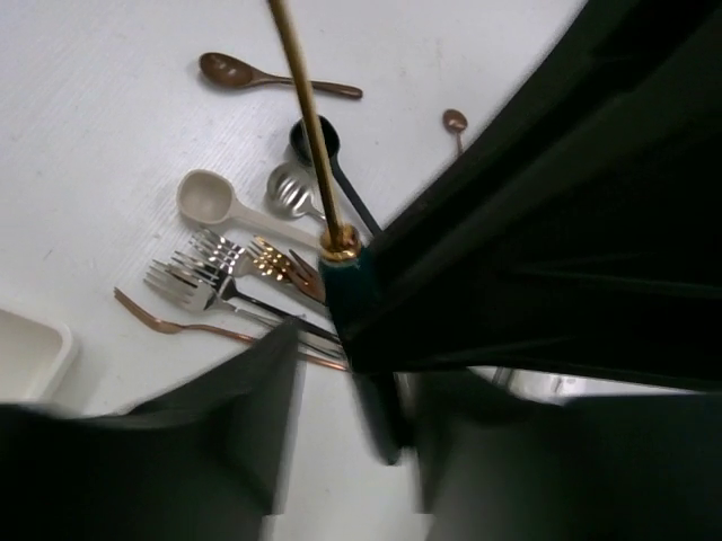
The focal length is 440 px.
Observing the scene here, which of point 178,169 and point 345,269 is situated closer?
point 345,269

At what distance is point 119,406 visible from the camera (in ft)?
1.166

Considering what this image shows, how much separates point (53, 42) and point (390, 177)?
1.050 feet

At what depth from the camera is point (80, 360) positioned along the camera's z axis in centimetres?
35.0

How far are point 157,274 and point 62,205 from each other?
0.092 m

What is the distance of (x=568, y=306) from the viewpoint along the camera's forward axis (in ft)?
0.272

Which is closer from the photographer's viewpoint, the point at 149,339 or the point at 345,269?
the point at 345,269

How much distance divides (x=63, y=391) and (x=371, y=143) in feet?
1.164

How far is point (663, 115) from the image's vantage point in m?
0.057

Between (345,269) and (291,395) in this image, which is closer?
(345,269)

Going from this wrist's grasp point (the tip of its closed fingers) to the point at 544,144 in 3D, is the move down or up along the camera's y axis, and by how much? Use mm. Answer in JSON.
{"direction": "up", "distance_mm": 39}

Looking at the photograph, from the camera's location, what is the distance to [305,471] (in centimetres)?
39.9

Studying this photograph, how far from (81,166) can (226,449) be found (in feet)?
1.250

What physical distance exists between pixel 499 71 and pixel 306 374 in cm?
42.2

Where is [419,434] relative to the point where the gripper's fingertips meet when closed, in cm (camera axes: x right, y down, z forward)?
(1.8, 1.9, -5.1)

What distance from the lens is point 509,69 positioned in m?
0.538

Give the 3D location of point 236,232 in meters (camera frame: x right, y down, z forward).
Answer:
(-0.116, -0.040, 0.402)

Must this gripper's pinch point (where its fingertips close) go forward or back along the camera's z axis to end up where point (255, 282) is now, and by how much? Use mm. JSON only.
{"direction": "forward", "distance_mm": 252}

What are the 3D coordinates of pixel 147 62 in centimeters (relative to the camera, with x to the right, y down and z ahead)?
(-19.6, -19.3, 39.4)

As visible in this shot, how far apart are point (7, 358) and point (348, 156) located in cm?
33.6

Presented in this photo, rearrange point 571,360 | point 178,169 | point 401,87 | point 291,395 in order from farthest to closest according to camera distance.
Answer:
1. point 401,87
2. point 178,169
3. point 291,395
4. point 571,360

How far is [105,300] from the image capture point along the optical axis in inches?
14.20

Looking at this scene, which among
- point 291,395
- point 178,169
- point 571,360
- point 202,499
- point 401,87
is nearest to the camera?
point 202,499

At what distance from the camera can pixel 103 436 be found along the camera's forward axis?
4.4cm

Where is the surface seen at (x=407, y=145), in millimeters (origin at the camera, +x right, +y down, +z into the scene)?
(47, -141, 475)

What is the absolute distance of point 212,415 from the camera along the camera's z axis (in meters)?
0.069

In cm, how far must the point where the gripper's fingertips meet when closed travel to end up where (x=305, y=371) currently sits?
27.4
